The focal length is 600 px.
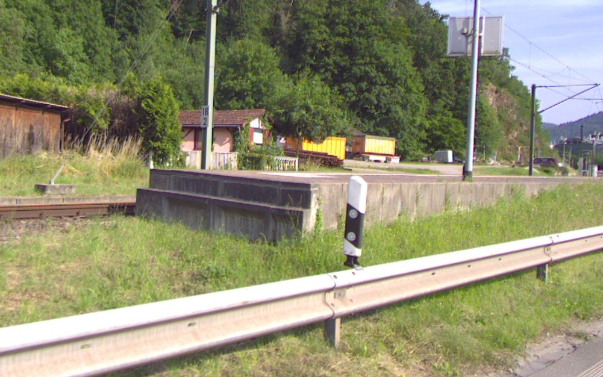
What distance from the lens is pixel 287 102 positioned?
3308 centimetres

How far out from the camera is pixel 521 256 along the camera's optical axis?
6.63 metres

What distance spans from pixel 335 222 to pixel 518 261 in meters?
1.99

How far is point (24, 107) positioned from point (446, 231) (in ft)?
60.5

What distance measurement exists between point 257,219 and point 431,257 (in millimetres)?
2056

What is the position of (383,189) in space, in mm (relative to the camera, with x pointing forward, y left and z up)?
(8286, -1054, -3)

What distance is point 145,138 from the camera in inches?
963

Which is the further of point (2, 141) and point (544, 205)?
point (2, 141)

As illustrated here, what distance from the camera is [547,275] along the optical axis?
24.3 ft

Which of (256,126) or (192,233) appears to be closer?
(192,233)

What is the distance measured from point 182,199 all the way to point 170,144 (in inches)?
651

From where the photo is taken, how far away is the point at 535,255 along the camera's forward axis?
22.6 feet

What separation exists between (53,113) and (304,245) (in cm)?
1980

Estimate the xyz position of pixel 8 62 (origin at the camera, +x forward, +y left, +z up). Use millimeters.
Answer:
(60281, 31631, 13184)

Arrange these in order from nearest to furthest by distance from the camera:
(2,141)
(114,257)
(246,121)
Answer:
(114,257), (2,141), (246,121)

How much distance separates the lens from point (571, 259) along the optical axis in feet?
28.0

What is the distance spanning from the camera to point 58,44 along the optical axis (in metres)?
68.1

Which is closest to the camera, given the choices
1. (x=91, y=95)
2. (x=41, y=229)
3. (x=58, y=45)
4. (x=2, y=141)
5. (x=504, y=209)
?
(x=41, y=229)

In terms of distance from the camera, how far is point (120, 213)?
9.21 m

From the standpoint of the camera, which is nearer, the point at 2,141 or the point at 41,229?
the point at 41,229

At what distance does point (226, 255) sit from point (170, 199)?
7.09 feet

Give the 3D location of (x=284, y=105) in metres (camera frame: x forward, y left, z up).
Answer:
(32.55, 0.98, 4.30)

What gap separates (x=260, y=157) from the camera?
2917 centimetres
